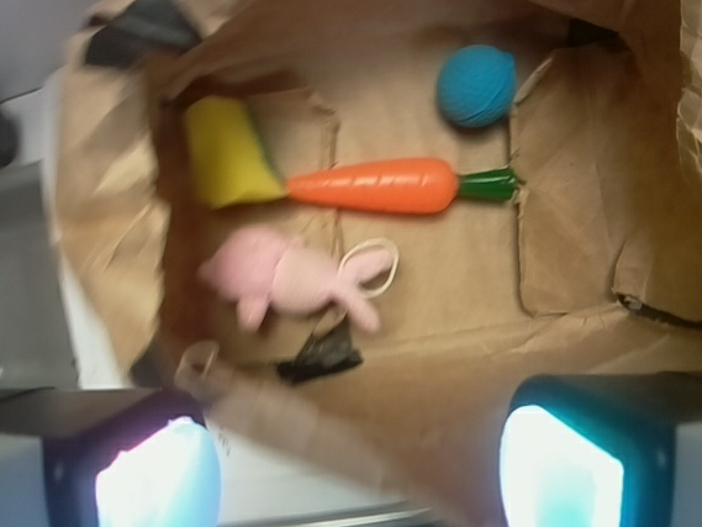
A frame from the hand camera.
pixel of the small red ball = no small red ball in view
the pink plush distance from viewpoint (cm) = 20
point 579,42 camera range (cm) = 22
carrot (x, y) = 376,185
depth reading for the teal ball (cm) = 20
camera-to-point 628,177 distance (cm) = 22
